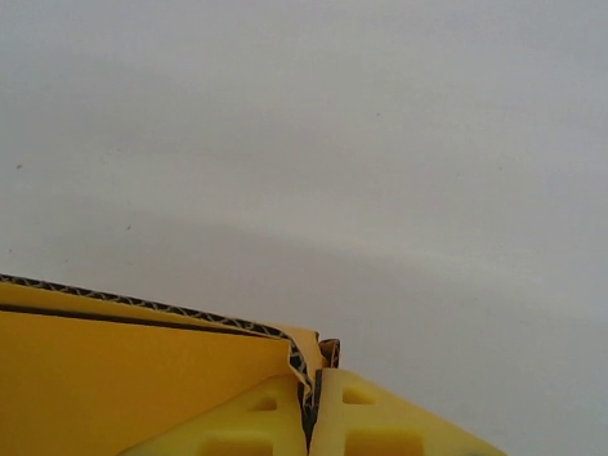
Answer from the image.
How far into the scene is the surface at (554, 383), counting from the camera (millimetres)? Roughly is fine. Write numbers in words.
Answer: two hundred nine millimetres
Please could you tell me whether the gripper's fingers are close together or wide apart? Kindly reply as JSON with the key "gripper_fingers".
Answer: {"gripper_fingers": "close together"}
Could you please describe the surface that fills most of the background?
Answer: It is a plain, pale grey-white surface with a few tiny dark specks.
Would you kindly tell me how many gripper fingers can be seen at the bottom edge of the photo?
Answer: Two gripper fingers can be seen.
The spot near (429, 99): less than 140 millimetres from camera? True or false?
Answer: false
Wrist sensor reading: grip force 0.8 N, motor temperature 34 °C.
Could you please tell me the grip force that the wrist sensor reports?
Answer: The reported grip force is 0.8 N.
